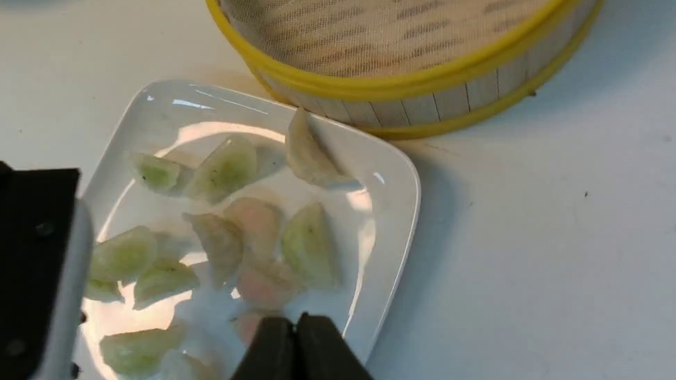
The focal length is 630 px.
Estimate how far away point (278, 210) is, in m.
0.42
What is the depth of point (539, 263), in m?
0.36
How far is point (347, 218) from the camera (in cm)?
40.0
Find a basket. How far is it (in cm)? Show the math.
Position in the image: (406, 16)
Endpoints: (227, 39), (583, 39)
Apparent size = 583 - 227 = 356 px
Real size ≈ 21.5 cm
Distance = focal length * real size / apparent size = 630 * 21.5 / 356 = 38.0 cm
